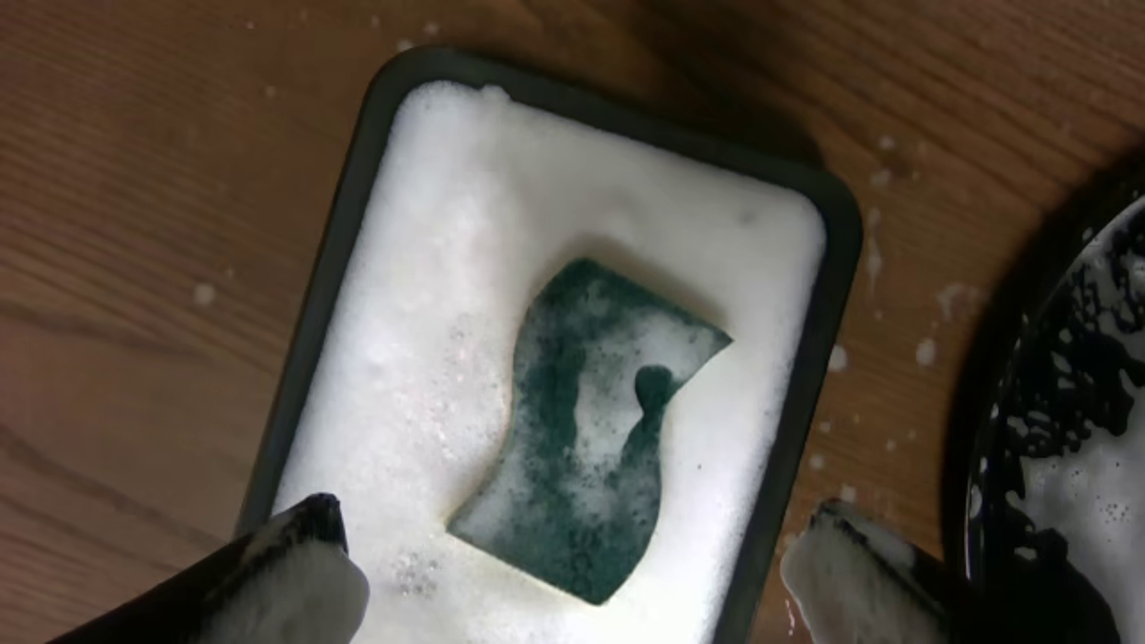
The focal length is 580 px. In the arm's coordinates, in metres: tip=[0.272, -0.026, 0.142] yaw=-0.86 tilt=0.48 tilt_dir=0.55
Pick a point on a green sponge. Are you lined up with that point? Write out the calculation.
Green sponge: at (582, 430)
Going straight down, the gripper lands at: (548, 421)
Error right in the image ≈ 0.012 m
Error up in the image ≈ -0.003 m
Image right, in the arm's axes = (cos(yaw), sin(yaw)) = (cos(-0.86), sin(-0.86)) = (0.652, -0.758)
Image up, in the arm's axes = (-sin(yaw), cos(yaw)) = (0.758, 0.652)
Move = error right × image right + error up × image up = 0.012 × (0.652, -0.758) + (-0.003) × (0.758, 0.652) = (0.006, -0.011) m
Target = tip + move = (0.272, -0.026) + (0.006, -0.011) = (0.278, -0.037) m
Length of the move = √(0.006² + (-0.011)²) = 0.013 m
Lined up (within 0.02 m)? 0.013 < 0.02, so yes
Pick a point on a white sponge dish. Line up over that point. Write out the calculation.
White sponge dish: at (331, 294)
Going straight down, the gripper lands at: (548, 421)
Error right in the image ≈ -0.081 m
Error up in the image ≈ 0.046 m
Image right, in the arm's axes = (cos(yaw), sin(yaw)) = (cos(-0.86), sin(-0.86)) = (0.652, -0.758)
Image up, in the arm's axes = (-sin(yaw), cos(yaw)) = (0.758, 0.652)
Move = error right × image right + error up × image up = -0.081 × (0.652, -0.758) + 0.046 × (0.758, 0.652) = (-0.018, 0.091) m
Target = tip + move = (0.272, -0.026) + (-0.018, 0.091) = (0.254, 0.065) m
Length of the move = √((-0.018)² + 0.091²) = 0.093 m
Lined up to begin with (within 0.02 m)? 0.093 ≥ 0.02, so no
